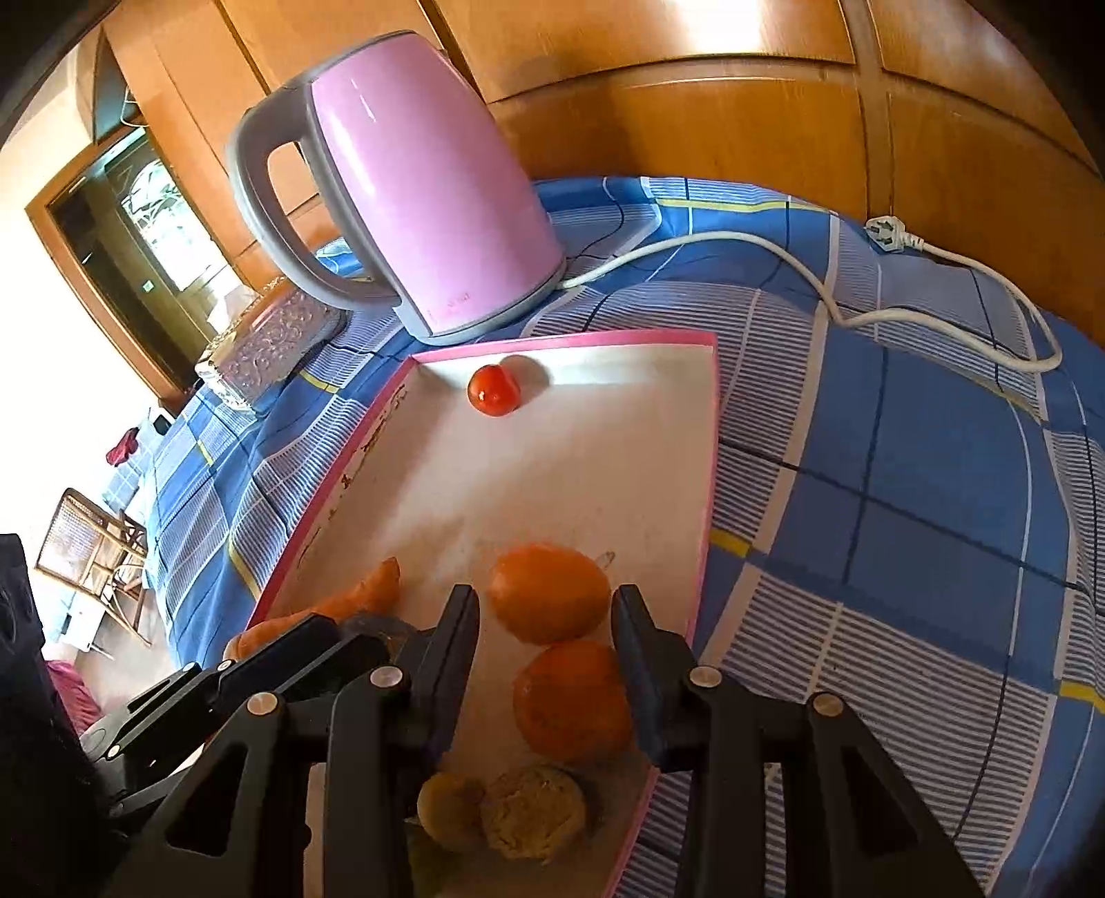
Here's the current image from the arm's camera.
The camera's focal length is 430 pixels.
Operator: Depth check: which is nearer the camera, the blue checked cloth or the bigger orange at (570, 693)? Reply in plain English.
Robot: For the blue checked cloth versus the bigger orange at (570, 693), closer to the camera is the bigger orange.
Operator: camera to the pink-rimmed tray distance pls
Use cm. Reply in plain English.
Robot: The z-distance from the camera to the pink-rimmed tray is 18.9 cm.
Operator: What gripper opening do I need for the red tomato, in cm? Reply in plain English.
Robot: The red tomato is approximately 2.7 cm in width.
